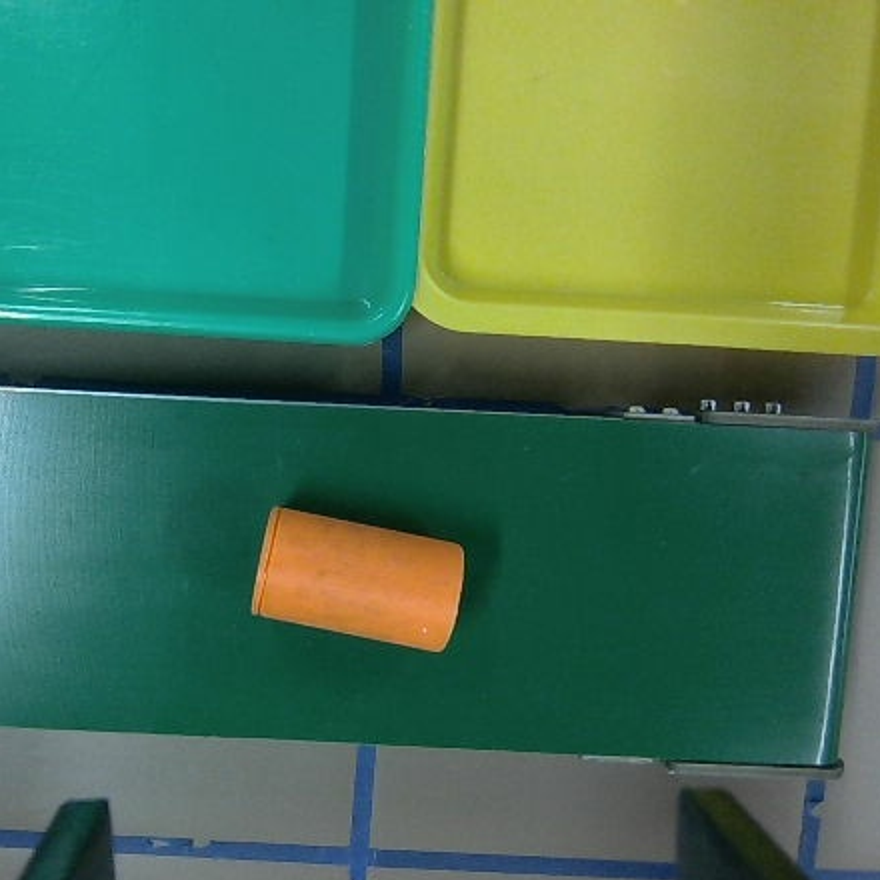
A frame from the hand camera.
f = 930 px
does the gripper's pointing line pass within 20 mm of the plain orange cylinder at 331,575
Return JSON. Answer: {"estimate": true}
